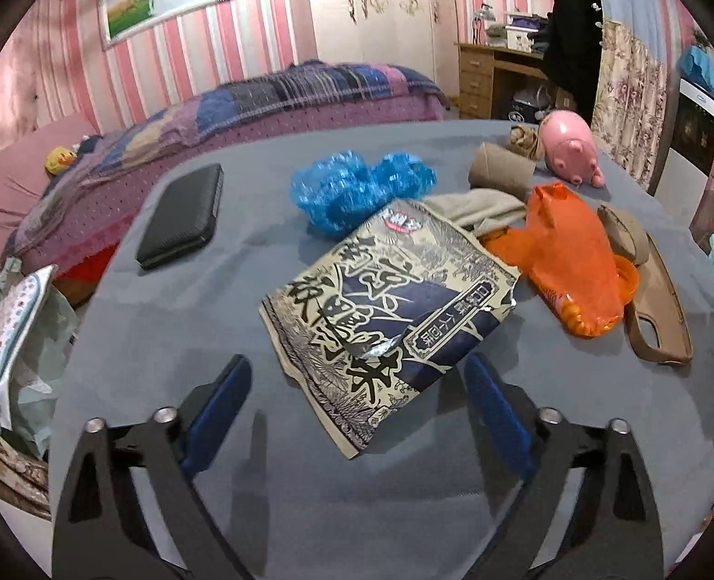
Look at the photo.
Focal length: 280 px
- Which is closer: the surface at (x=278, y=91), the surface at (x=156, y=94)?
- The surface at (x=278, y=91).
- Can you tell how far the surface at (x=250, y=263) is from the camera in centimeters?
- 18.8 cm.
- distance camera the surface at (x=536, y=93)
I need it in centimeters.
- 143.1 cm.
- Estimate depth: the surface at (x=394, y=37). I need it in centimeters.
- 179.5 cm.
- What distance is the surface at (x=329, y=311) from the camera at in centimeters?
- 13.0 cm.
